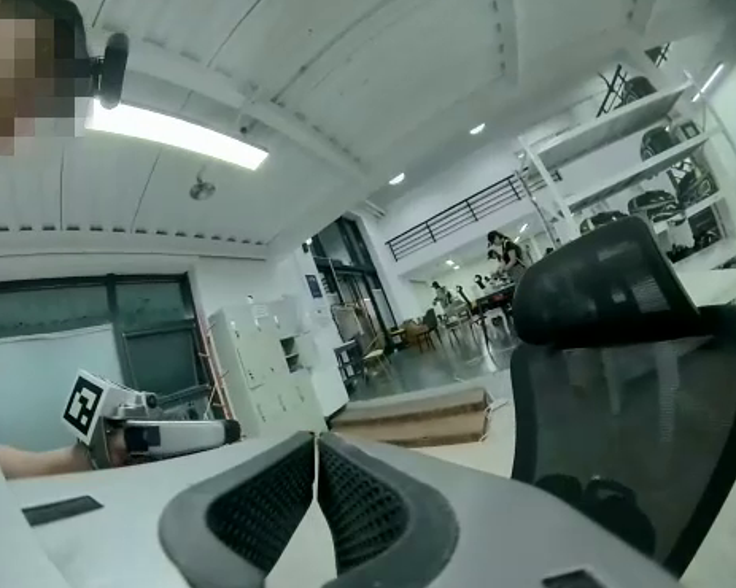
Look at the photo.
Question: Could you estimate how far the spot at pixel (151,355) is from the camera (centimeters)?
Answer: 197.0 cm

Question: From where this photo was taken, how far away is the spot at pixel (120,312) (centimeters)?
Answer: 180.9 cm

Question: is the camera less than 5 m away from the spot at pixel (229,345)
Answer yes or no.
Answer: Yes

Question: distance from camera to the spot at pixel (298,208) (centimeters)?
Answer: 304.4 cm

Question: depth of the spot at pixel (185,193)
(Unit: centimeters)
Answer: 184.3 cm

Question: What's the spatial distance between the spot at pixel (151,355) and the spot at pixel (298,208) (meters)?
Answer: 2.592 m

